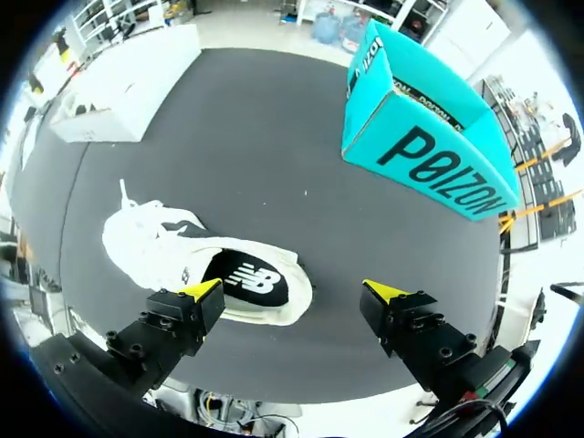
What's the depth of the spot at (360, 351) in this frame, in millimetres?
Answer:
The camera is 241 millimetres from the spot at (360, 351).
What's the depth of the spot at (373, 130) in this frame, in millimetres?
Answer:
The camera is 210 millimetres from the spot at (373, 130).
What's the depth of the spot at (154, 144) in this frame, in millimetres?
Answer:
The camera is 254 millimetres from the spot at (154, 144).
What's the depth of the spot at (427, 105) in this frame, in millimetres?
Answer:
The camera is 367 millimetres from the spot at (427, 105).
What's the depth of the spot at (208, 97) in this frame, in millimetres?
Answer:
The camera is 286 millimetres from the spot at (208, 97).
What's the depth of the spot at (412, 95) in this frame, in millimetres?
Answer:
The camera is 361 millimetres from the spot at (412, 95).
